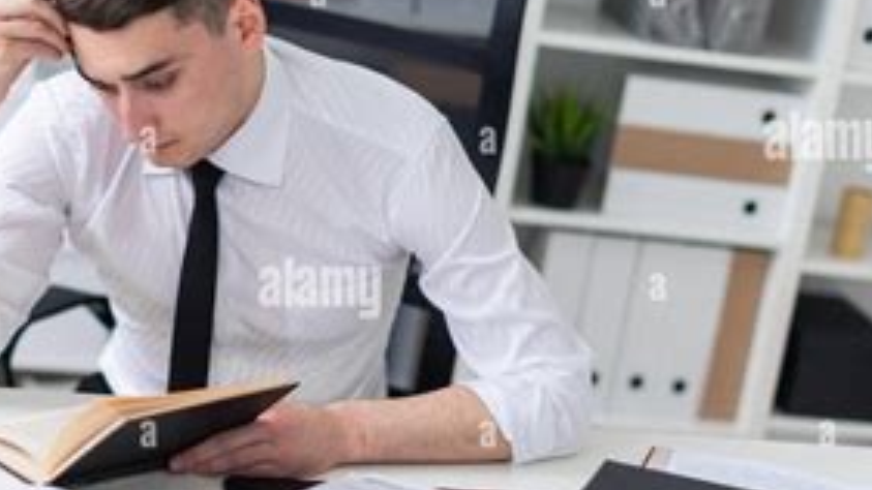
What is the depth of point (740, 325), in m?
3.656
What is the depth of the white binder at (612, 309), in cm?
359.6
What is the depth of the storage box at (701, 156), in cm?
354.5
